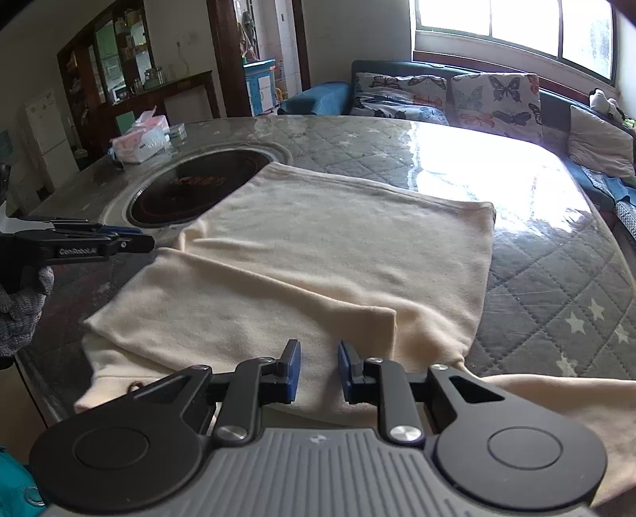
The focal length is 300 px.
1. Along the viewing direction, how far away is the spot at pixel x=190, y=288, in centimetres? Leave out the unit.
22.7
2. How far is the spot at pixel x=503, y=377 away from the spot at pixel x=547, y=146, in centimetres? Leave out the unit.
205.5
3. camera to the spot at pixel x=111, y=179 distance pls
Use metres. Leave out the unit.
0.502
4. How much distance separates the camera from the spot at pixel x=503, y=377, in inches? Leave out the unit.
5.6
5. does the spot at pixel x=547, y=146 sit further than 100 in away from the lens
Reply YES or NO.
NO
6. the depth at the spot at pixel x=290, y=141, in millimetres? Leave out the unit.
481
